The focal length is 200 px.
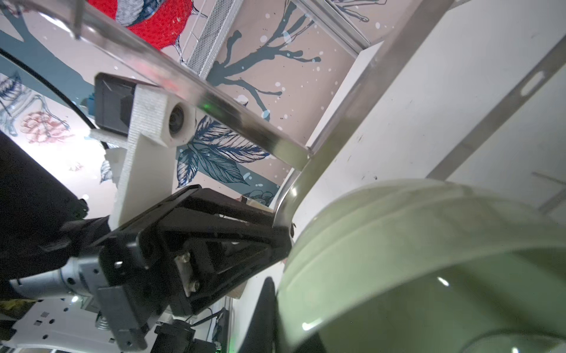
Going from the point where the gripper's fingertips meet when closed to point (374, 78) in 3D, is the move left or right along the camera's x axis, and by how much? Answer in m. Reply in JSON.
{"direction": "right", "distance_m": 0.046}

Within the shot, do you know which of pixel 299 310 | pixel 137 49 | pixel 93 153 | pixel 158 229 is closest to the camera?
pixel 299 310

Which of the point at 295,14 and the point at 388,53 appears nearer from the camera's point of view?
the point at 388,53

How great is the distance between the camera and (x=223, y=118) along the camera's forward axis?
0.094 meters

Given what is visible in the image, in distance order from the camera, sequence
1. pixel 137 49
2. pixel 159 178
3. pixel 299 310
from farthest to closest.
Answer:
pixel 159 178 > pixel 137 49 > pixel 299 310

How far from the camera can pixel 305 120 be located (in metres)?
0.628

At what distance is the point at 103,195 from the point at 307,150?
29.49 inches

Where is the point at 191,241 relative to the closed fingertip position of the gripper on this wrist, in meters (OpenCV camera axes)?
(-0.055, -0.011, 0.029)

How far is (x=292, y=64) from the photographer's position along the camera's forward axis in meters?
0.574

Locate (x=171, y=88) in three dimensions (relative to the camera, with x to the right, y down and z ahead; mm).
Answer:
(-50, -36, 89)

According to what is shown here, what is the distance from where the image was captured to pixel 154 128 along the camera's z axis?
0.115 metres

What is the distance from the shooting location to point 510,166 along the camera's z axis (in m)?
0.156

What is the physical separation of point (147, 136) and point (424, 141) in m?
0.275

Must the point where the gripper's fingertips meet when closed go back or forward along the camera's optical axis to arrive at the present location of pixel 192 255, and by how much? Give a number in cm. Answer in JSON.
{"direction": "forward", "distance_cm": 3.6}

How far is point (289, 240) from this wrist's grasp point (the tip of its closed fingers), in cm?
4.1

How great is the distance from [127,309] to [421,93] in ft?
1.195

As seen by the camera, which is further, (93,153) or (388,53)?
(93,153)

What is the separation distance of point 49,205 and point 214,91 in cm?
14.7

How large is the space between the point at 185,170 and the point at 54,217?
505 mm

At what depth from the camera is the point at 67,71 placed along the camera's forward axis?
0.503m

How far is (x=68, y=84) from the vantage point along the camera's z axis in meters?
0.511

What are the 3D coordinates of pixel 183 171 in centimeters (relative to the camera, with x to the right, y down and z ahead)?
(-30.8, -0.6, 62.1)

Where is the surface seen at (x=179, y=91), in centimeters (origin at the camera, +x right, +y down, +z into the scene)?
(-4.6, -3.5, 8.9)

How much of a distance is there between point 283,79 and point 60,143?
64.3 cm

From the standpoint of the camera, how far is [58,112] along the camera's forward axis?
0.526 metres

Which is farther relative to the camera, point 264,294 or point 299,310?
point 264,294

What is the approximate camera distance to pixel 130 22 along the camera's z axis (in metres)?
0.492
